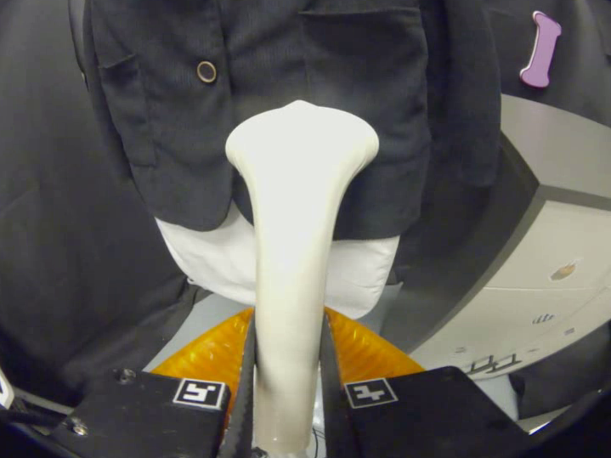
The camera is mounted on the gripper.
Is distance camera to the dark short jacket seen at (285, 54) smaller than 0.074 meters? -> nope
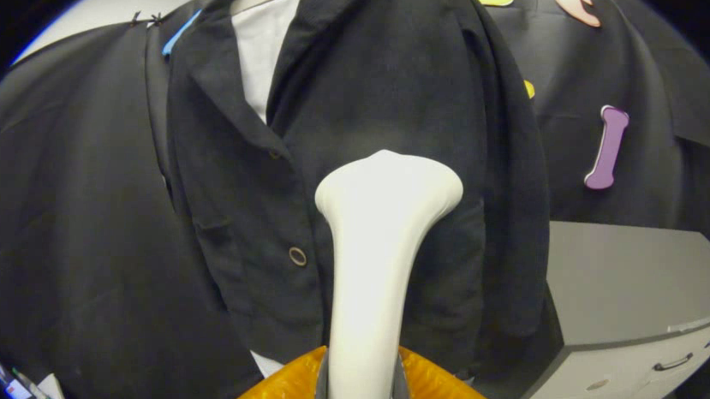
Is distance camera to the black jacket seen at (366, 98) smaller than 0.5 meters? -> yep
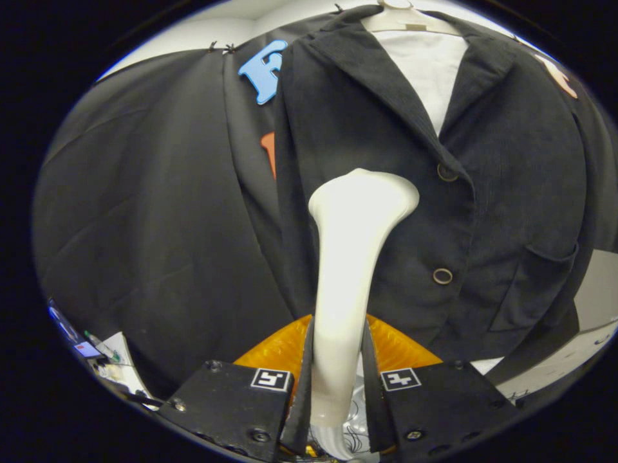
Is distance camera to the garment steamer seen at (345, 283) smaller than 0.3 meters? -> yep
